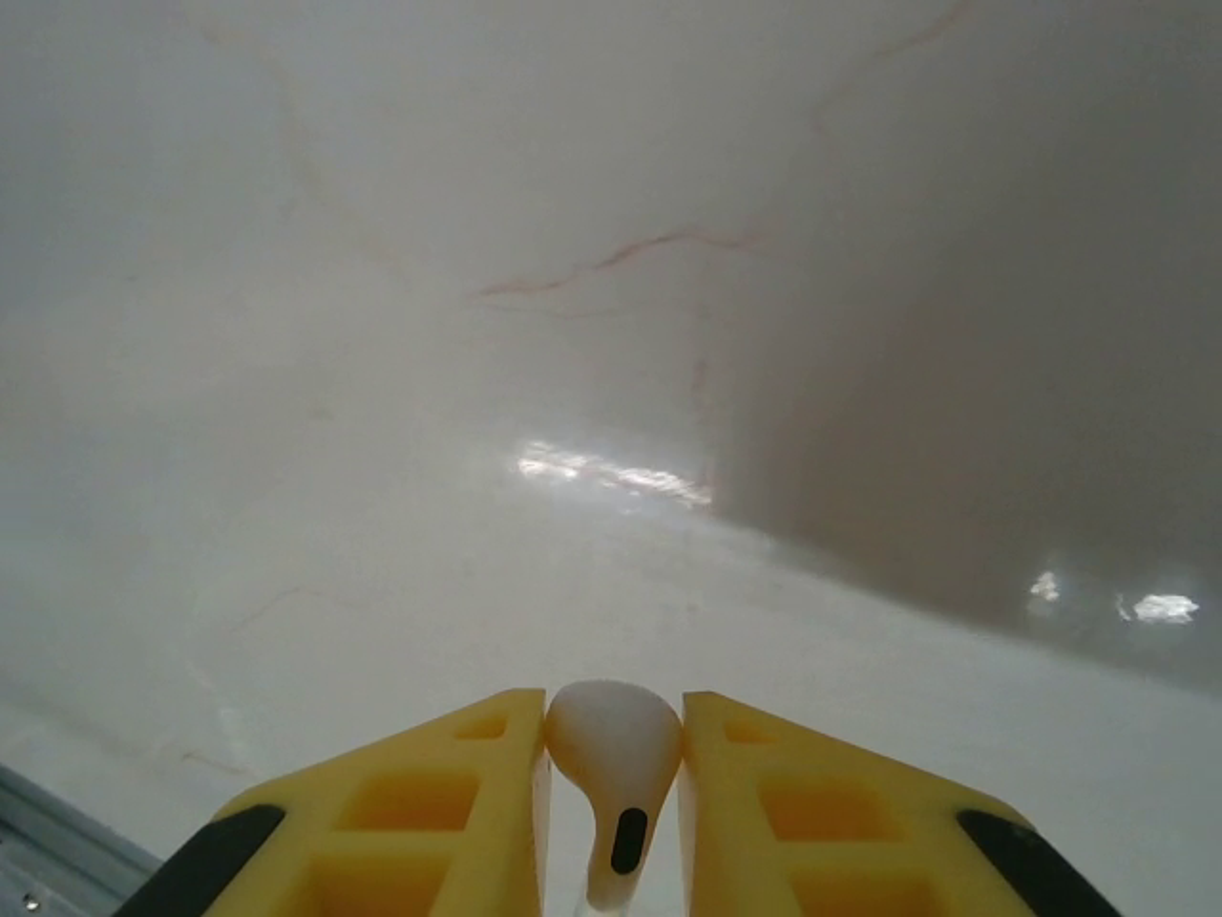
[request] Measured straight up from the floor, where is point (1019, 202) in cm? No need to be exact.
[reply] 0 cm
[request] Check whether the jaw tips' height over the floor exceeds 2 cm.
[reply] yes
